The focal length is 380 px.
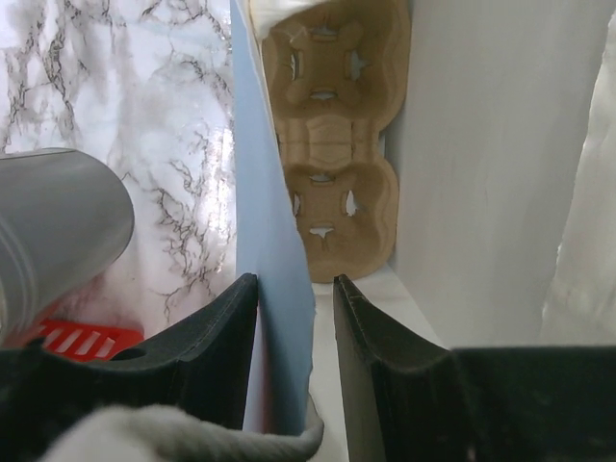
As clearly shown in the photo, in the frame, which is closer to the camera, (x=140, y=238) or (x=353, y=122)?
(x=353, y=122)

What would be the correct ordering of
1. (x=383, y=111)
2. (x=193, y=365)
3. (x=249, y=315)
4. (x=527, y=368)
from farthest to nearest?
(x=383, y=111) > (x=249, y=315) > (x=193, y=365) > (x=527, y=368)

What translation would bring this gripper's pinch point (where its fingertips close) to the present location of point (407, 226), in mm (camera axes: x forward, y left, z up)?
(134, -79, 26)

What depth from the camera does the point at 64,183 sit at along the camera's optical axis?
241 mm

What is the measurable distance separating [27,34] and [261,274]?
0.920ft

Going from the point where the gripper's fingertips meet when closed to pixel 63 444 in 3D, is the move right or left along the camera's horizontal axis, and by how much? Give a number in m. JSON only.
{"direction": "left", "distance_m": 0.019}

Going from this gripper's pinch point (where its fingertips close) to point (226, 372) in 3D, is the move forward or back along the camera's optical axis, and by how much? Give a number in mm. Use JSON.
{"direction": "back", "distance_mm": 57}

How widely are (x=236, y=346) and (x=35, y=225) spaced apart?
0.523ft

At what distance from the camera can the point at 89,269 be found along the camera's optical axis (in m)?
0.256

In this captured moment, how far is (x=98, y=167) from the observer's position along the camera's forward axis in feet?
0.953

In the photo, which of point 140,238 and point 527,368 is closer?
point 527,368

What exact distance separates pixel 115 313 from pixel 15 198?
172 mm

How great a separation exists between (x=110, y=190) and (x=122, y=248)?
0.053m

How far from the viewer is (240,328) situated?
0.110 meters

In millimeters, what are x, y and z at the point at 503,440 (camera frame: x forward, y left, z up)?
(29, -15, -16)

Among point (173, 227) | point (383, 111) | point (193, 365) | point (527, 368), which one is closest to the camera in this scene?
point (527, 368)

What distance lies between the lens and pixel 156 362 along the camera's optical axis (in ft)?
0.223

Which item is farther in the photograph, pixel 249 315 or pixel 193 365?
pixel 249 315

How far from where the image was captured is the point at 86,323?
0.334 m

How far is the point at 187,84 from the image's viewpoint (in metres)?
0.290

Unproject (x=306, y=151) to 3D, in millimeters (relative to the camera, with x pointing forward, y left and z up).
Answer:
(269, 3, 60)

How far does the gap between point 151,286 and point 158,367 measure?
301 mm

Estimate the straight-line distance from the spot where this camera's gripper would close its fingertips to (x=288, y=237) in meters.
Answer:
0.040

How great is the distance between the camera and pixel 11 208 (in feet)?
0.611

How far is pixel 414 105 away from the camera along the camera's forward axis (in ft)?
0.835

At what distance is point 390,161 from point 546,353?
28.0cm

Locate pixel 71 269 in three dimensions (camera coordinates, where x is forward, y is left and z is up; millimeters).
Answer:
(226, 144, -20)
